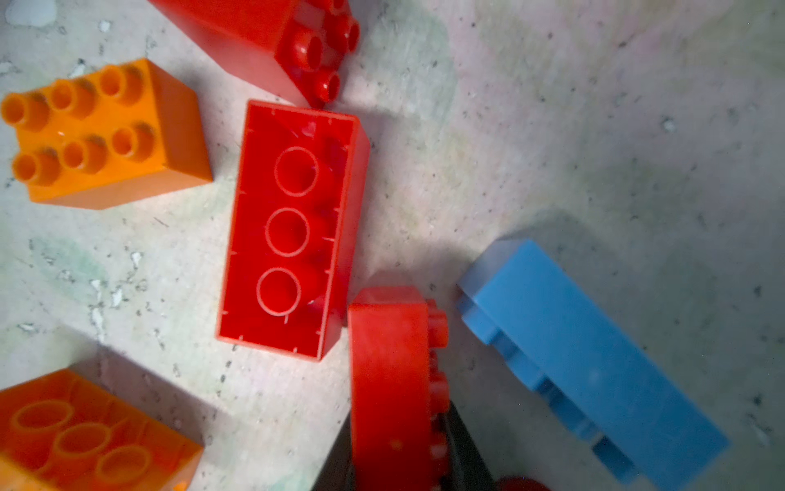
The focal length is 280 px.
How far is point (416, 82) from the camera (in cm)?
9.6
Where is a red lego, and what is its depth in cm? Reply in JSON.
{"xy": [292, 254], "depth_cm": 7.8}
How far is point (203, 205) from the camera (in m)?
0.103
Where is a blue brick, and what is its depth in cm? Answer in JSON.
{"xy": [524, 307], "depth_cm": 6.4}
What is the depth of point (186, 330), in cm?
10.5
